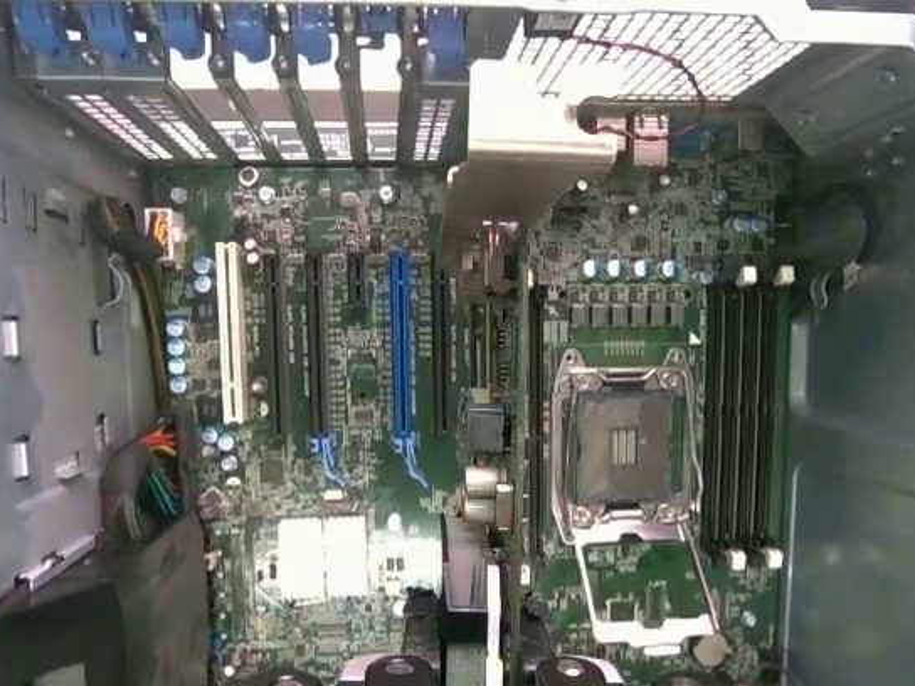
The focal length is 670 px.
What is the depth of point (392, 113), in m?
0.254
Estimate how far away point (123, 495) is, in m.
0.263
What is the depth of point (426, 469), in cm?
34.1
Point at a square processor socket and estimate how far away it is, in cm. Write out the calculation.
Position in the image: (619, 427)
Endpoints: (620, 507), (622, 391)
Size in pixels = √((622 - 620)² + (507 - 391)²) = 116 px
Physical size ≈ 6.1 cm
Distance from the camera = focal length × physical size / size in pixels = 670 × 6.1 / 116 = 35.2 cm
